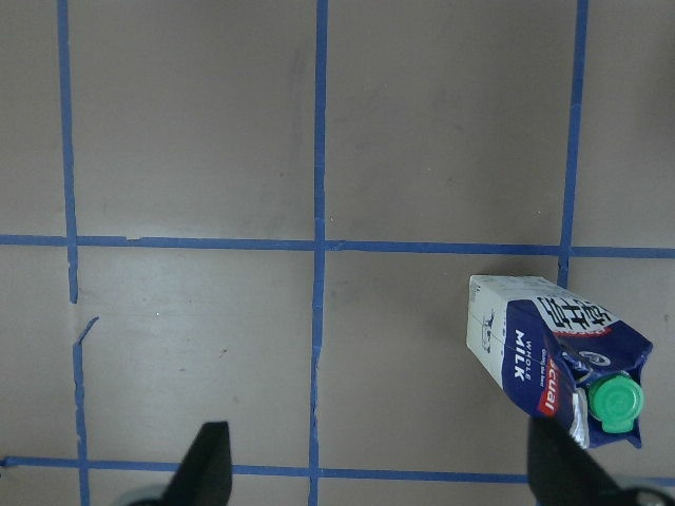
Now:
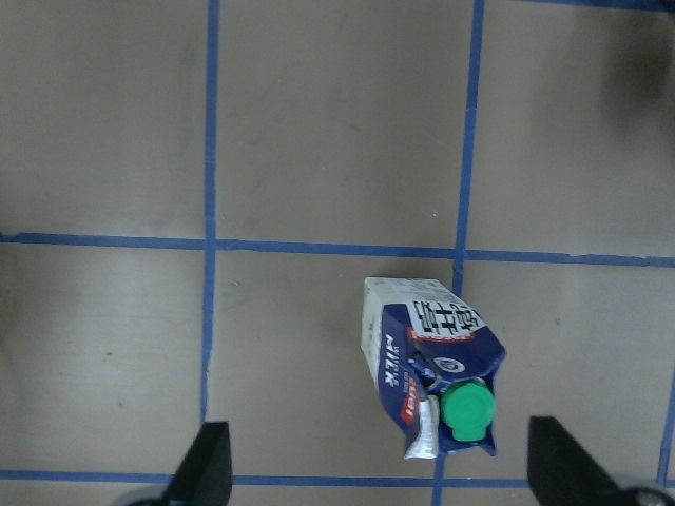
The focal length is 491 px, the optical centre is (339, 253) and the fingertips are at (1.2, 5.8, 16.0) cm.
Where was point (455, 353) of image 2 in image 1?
[593, 347]
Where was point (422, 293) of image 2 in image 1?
[539, 289]
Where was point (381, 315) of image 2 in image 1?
[505, 311]
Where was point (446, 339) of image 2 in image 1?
[580, 334]
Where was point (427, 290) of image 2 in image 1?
[541, 286]
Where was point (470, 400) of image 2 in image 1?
[618, 392]
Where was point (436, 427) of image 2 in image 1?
[585, 419]
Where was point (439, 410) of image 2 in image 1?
[587, 402]
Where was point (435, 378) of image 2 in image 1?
[587, 371]
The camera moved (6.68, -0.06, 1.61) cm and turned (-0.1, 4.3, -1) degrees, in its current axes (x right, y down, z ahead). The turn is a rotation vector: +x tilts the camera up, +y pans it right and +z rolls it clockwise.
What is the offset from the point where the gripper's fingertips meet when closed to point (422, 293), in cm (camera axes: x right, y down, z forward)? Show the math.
Same point in image 1: (539, 289)
Lens distortion: small
With the camera's turn undone = (539, 289) rotated by (0.1, -4.3, 1) degrees = (497, 290)
Disparity in x = 497 - 422 = 75 px
Pixels from centre = 497 - 339 = 158 px
Depth = (focal length * move right - pixels from centre * move ahead) / disparity = (491 * 6.68 - 158 * 1.61) / 75 = (3279.88 - 254.38) / 75 = 3025.5 / 75 = 40.3 cm
Right of the camera = (x - centre x) * depth / focal length = (422 - 339) * 40.3 / 491 = 6.8 cm
Down from the camera = (y - centre y) * depth / focal length = (293 - 253) * 40.3 / 491 = 3.3 cm
From the fingertips = (right, down, depth) - fingertips = (6.8, 3.3, 40.3) - (1.2, 5.8, 16.0) = (5.6, -2.5, 24.3) cm
Between the fingers? no
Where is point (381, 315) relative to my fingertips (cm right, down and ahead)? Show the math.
Same point in image 1: (505, 311)
Lens distortion: small
With the camera's turn undone = (505, 311) rotated by (0.1, -4.3, 1) degrees = (464, 311)
Disparity in x = 464 - 381 = 83 px
Pixels from centre = 464 - 339 = 125 px
Depth = (focal length * move right - pixels from centre * move ahead) / disparity = (491 * 6.68 - 125 * 1.61) / 83 = (3279.88 - 201.25) / 83 = 3078.63 / 83 = 37.1 cm
Right of the camera = (x - centre x) * depth / focal length = (381 - 339) * 37.1 / 491 = 3.2 cm
Down from the camera = (y - centre y) * depth / focal length = (315 - 253) * 37.1 / 491 = 4.7 cm
From the fingertips = (right, down, depth) - fingertips = (3.2, 4.7, 37.1) - (1.2, 5.8, 16.0) = (2.0, -1.1, 21.1) cm
Between the fingers? no
